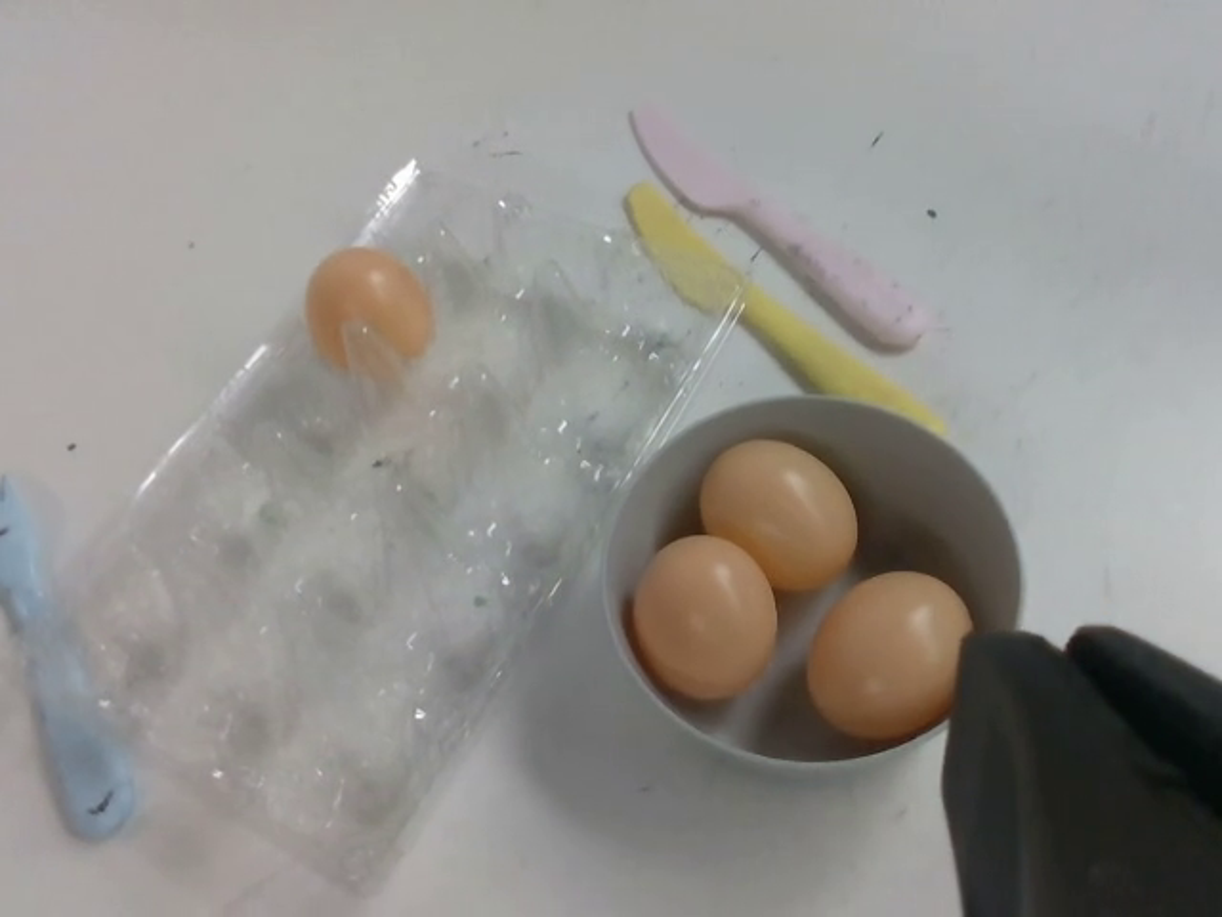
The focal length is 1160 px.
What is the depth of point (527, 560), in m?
0.401
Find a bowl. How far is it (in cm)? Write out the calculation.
Location: (930, 516)
Opposite edges: (693, 734), (916, 424)
Size in pixels = sqrt((916 - 693)^2 + (734 - 424)^2) = 382 px
Physical size ≈ 11.8 cm
Depth = focal length * physical size / size in pixels = 1160 * 11.8 / 382 = 35.8 cm
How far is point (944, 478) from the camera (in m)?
0.357
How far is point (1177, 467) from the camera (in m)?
0.392
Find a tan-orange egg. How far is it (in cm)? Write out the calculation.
Location: (701, 602)
Opposite edges: (704, 535), (704, 700)
Size in pixels = 700 - 535 = 165 px
Physical size ≈ 4.8 cm
Depth = focal length * physical size / size in pixels = 1160 * 4.8 / 165 = 33.7 cm
